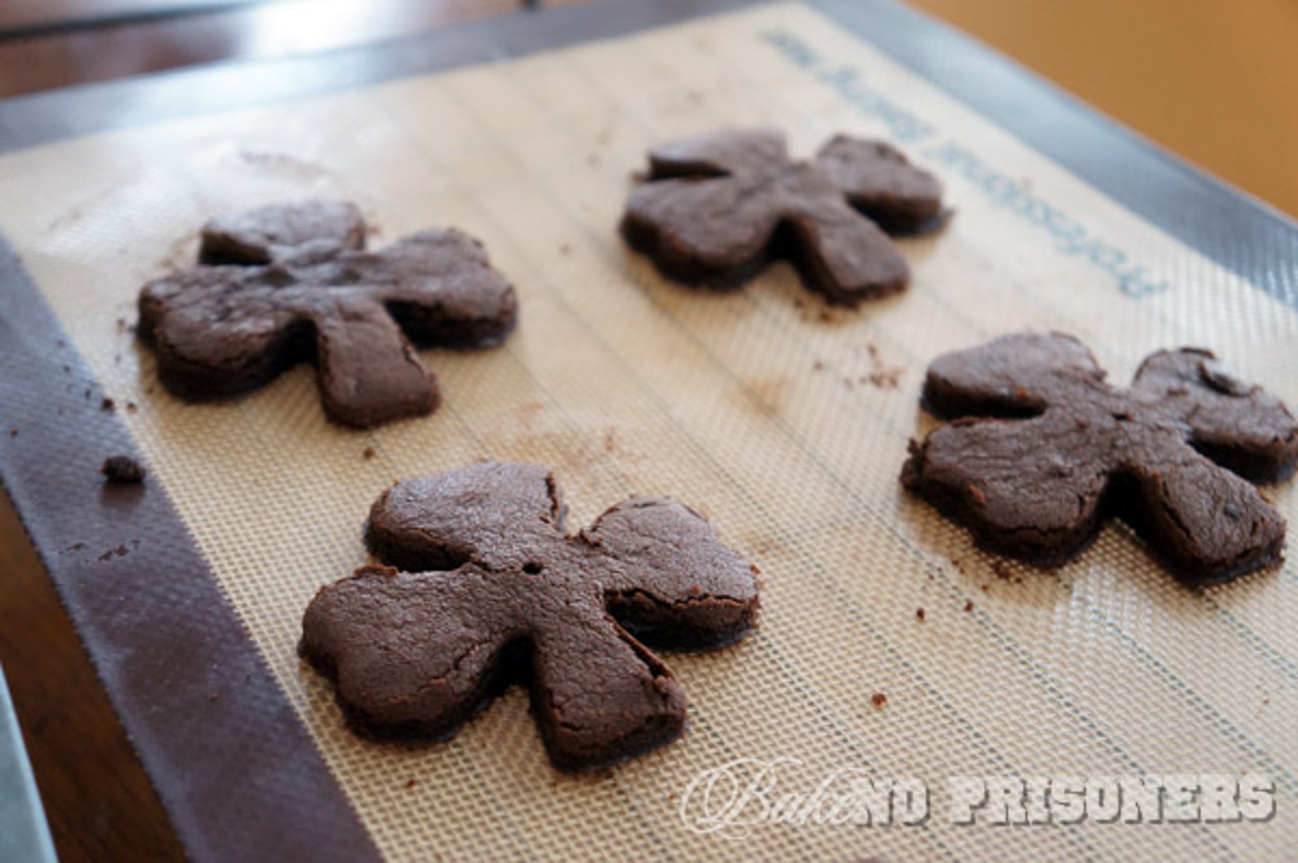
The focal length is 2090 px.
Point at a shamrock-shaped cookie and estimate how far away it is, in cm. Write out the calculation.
Pixel: (526, 611)
Edges: (306, 615), (756, 611)
Span in the image = √((756 − 306)² + (615 − 611)²) = 450 px
Physical span ≈ 7.4 cm
Depth = focal length × physical span ÷ span in the image = 2090 × 7.4 ÷ 450 = 34.4 cm
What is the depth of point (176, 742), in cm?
33.0
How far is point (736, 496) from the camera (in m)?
0.385
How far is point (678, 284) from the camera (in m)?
0.439
